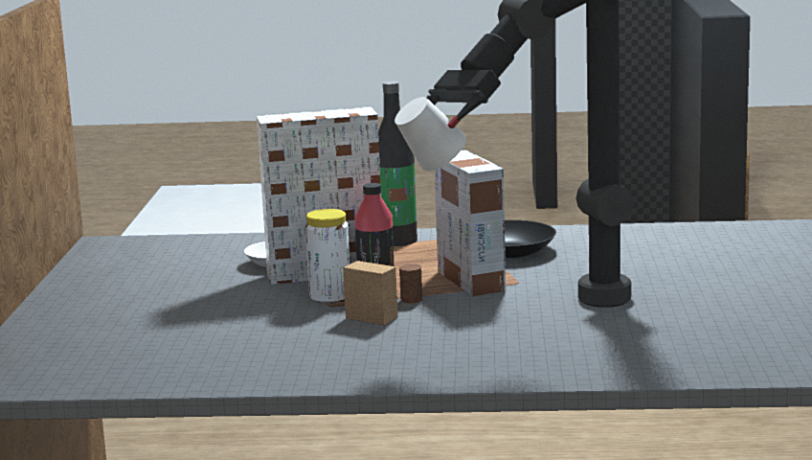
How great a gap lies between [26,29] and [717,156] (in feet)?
5.53

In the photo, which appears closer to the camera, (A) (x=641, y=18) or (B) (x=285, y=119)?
(B) (x=285, y=119)

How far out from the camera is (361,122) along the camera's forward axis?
251.0 cm

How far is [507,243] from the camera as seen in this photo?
2.72 meters

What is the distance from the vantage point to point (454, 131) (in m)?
2.21

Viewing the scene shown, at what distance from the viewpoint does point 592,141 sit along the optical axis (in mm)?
2328

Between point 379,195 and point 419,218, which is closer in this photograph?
point 379,195

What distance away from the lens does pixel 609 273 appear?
2379 millimetres

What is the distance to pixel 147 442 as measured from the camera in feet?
11.62

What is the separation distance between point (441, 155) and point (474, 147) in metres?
4.23

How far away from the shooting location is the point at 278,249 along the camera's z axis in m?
2.54

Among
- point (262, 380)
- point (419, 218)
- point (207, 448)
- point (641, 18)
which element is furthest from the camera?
point (419, 218)

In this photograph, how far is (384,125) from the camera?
2707 mm

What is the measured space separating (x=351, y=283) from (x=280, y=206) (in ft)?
0.81

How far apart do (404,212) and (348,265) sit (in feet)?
1.29

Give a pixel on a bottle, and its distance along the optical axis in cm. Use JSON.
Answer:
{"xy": [373, 228], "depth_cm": 246.5}

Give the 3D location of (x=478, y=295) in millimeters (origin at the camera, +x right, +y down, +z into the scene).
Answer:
(120, 109, 2457)

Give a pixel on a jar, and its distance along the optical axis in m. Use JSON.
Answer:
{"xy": [327, 254], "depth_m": 2.416}

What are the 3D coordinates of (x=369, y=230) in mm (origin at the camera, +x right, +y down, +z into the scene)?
(-61, 1, 2467)
